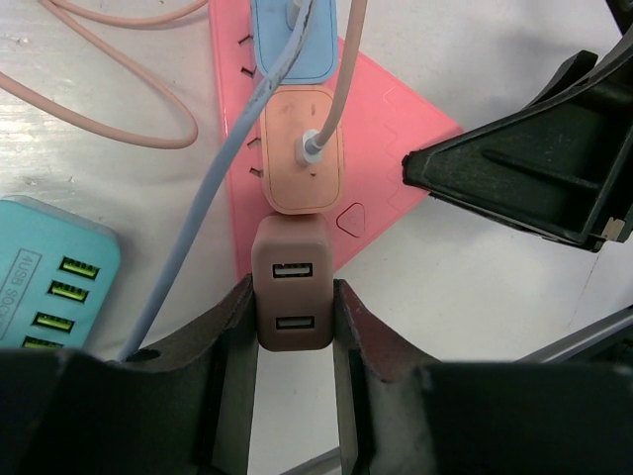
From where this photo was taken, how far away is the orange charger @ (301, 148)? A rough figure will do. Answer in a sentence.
The depth of the orange charger @ (301, 148) is 13 cm.
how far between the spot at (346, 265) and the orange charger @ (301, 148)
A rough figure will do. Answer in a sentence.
Going straight from the spot at (346, 265) to the orange charger @ (301, 148) covers 12 cm.
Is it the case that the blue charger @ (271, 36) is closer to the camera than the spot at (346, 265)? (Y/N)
Y
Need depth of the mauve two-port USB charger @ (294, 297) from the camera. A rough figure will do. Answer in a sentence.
The mauve two-port USB charger @ (294, 297) sits 12 cm from the camera.
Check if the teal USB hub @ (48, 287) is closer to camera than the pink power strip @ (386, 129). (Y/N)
Y
